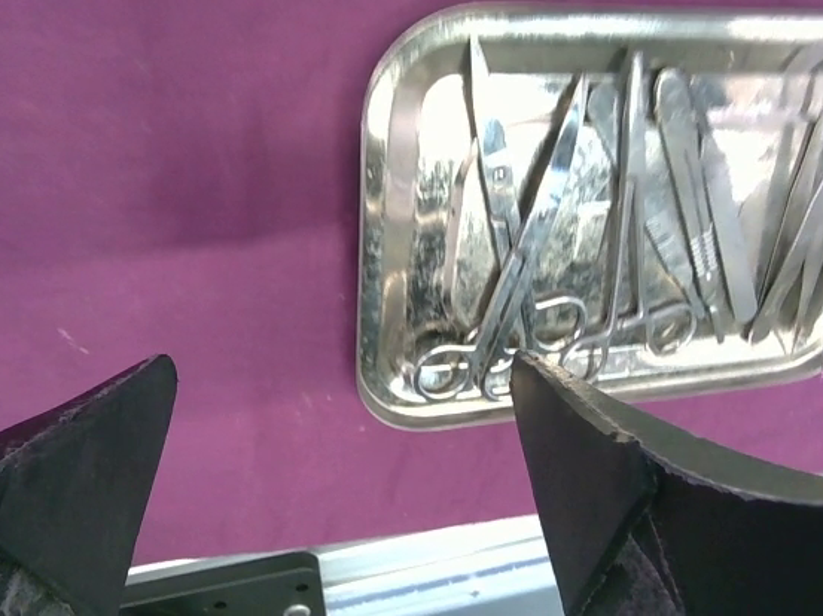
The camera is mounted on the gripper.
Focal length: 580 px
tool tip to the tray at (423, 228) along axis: 68 mm
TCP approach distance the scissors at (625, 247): 78 mm
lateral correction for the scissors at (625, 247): right
